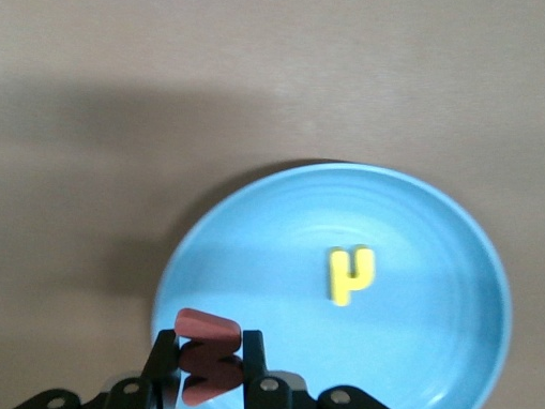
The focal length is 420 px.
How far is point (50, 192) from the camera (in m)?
0.24
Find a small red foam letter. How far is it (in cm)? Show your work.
Pixel: (209, 357)
Edge pixels: (204, 313), (216, 397)
Span in the image = sqrt((216 - 204)^2 + (397 - 313)^2) = 85 px
Actual span ≈ 3.0 cm
Depth = focal length * actual span / span in the image = 420 * 3.0 / 85 = 14.8 cm
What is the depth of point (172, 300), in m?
0.23
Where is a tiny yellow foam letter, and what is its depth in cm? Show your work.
Pixel: (350, 274)
Edge pixels: (329, 275), (374, 275)
Span in the image = 374 - 329 = 45 px
Actual span ≈ 2.5 cm
Depth = focal length * actual span / span in the image = 420 * 2.5 / 45 = 23.3 cm
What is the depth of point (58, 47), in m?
0.22
